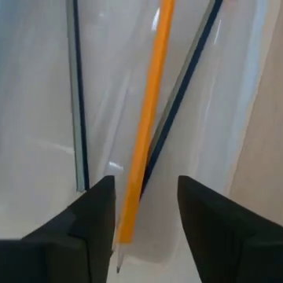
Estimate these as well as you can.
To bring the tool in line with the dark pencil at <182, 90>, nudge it right.
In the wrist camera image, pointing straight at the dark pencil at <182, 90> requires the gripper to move up.
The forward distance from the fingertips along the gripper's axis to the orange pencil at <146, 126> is 1.2 in.
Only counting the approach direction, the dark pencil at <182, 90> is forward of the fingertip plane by 2.0 in.
